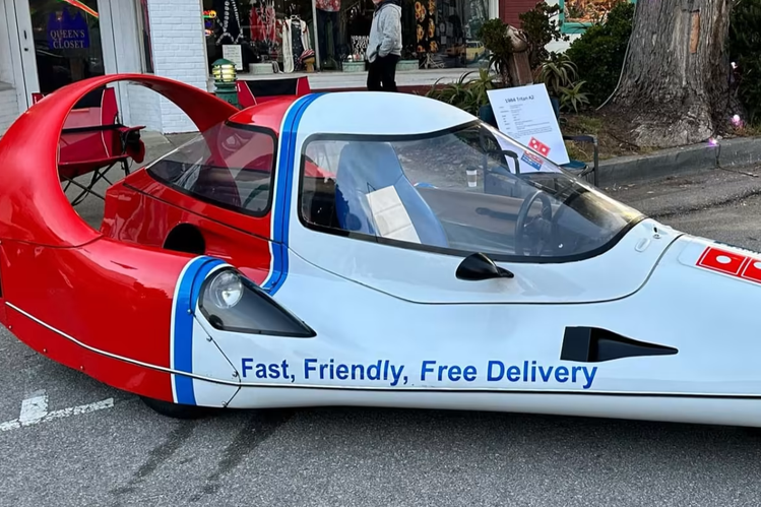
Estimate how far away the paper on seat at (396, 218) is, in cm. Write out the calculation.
Opposite edges: (386, 186), (412, 242)
Actual size ≈ 24.4 cm
Size in pixels = √((412 - 386)² + (242 - 186)²) = 62 px
Focal length ≈ 910 px
Distance from the camera = focal length × actual size / size in pixels = 910 × 24.4 / 62 = 358.1 cm
